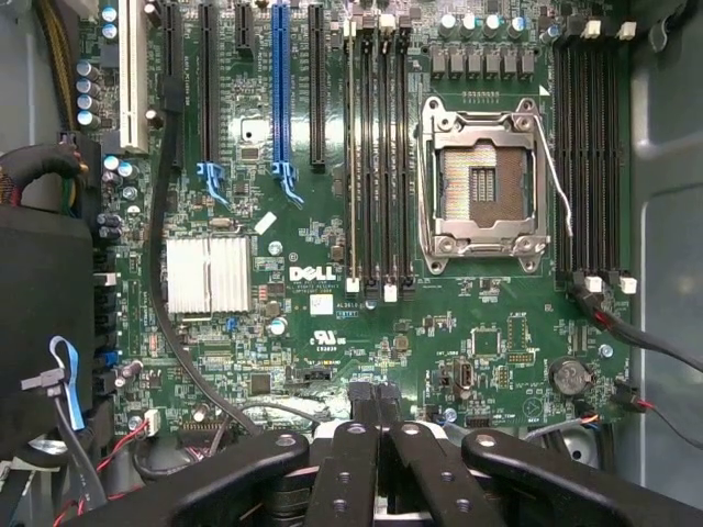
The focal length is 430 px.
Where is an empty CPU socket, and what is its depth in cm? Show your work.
Position in the image: (483, 182)
Edge pixels: (482, 114), (484, 256)
Size in pixels = √((484 − 482)² + (256 − 114)²) = 142 px
Real size ≈ 8.3 cm
Distance = focal length × real size / size in pixels = 430 × 8.3 / 142 = 25.1 cm
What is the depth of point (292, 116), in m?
0.249
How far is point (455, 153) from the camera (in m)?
0.250
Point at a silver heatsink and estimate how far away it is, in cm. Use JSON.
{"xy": [210, 275], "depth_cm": 24.0}
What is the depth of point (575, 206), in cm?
25.2
